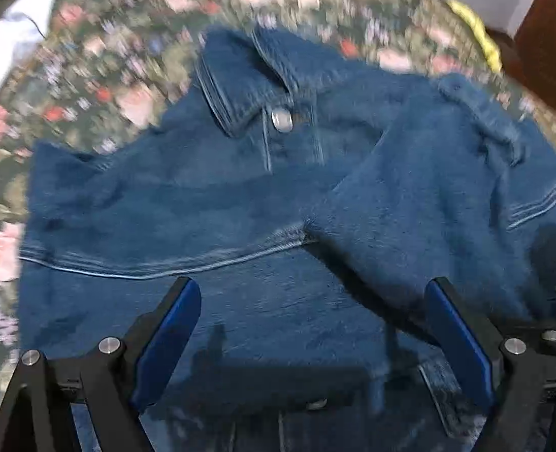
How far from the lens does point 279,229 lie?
8.02 inches

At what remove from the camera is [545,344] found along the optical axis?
7.9 centimetres

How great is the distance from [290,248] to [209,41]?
19.4 cm

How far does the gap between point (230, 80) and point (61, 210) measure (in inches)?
6.75

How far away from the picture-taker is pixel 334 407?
0.146 meters

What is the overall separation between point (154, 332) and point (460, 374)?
90 mm

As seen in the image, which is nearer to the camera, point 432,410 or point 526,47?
point 432,410

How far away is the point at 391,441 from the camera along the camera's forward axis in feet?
0.400

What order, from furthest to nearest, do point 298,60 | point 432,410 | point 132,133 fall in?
point 132,133, point 298,60, point 432,410

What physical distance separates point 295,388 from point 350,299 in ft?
0.200

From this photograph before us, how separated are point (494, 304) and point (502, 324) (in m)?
0.028

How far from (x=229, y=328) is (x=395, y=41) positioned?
31.5 cm

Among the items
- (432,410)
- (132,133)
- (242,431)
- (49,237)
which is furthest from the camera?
(132,133)

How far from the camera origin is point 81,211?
0.688 ft

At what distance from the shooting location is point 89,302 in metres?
0.196

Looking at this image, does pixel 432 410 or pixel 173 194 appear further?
pixel 173 194

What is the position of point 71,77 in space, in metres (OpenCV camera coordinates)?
(-0.248, -0.163, 0.275)

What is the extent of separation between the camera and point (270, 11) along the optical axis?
0.273m

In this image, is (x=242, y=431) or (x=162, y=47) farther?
(x=162, y=47)

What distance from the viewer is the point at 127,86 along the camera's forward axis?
28.4cm

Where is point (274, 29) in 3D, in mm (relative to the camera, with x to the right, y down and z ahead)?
(-7, -172, 237)

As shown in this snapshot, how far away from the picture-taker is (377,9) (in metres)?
0.288

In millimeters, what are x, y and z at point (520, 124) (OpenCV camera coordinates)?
(231, -94, 221)
